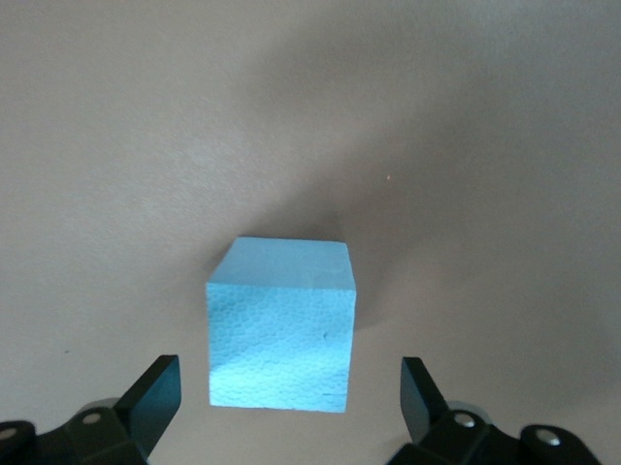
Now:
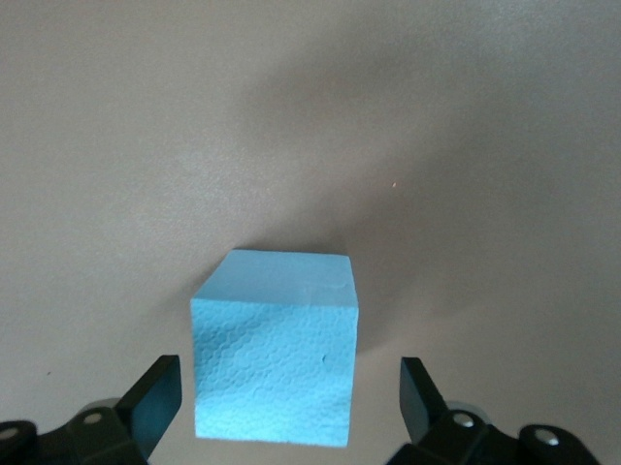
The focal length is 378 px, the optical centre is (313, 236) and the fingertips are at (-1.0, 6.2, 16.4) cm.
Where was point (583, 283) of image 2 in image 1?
[559, 267]
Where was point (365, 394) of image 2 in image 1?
[360, 368]
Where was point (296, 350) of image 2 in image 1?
[300, 328]
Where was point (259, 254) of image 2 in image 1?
[264, 241]
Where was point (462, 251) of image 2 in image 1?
[450, 238]
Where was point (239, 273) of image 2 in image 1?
[247, 259]
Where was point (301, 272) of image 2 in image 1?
[303, 258]
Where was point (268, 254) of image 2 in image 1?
[272, 241]
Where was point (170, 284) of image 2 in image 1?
[180, 268]
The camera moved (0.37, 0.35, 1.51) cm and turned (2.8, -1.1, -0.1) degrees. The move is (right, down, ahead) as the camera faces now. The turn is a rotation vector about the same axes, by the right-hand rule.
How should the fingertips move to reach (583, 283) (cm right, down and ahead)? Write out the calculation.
Match in image 1: (559, 267)
Lens distortion: small, but there's too little parallax to triangulate reliably
Depth ~ 19.0 cm
Right of the camera ~ 13.8 cm
Down from the camera ~ 2.4 cm
Offset = (right, down, depth) - fingertips = (13.8, 2.4, 19.0) - (-1.0, 6.2, 16.4) = (14.8, -3.8, 2.6) cm
Would the fingertips close on that exact spot? no
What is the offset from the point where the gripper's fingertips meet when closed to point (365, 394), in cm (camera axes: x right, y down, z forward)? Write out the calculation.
Match in image 1: (360, 368)
Lens distortion: small
Without the rotation = (360, 368) rotated by (-2.8, 1.1, 0.1) degrees = (368, 390)
Disparity in y = 390 - 394 = -4 px, too small to triangulate
Depth ~ 20.9 cm
Right of the camera = (x - centre x) * depth / focal length = (365 - 313) * 20.9 / 378 = 2.9 cm
Down from the camera = (y - centre y) * depth / focal length = (394 - 236) * 20.9 / 378 = 8.7 cm
Offset = (right, down, depth) - fingertips = (2.9, 8.7, 20.9) - (-1.0, 6.2, 16.4) = (3.9, 2.5, 4.5) cm
Would the fingertips close on that exact spot? no
